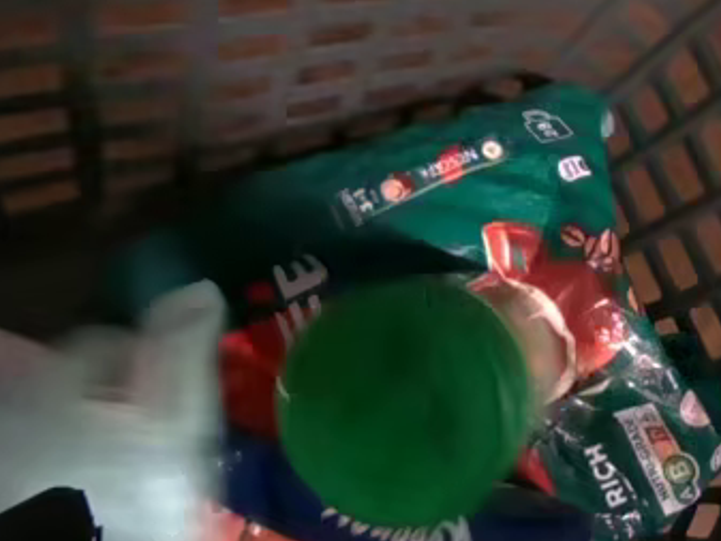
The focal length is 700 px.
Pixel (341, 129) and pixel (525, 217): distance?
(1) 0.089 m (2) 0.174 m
(1)
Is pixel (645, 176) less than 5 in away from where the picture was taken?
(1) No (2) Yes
(1)
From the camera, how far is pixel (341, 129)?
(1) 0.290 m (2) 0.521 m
(1)
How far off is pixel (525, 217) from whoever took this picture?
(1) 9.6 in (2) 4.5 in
(1)
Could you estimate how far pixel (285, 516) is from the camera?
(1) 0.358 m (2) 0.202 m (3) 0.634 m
(2)
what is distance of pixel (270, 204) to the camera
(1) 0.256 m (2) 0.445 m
(1)
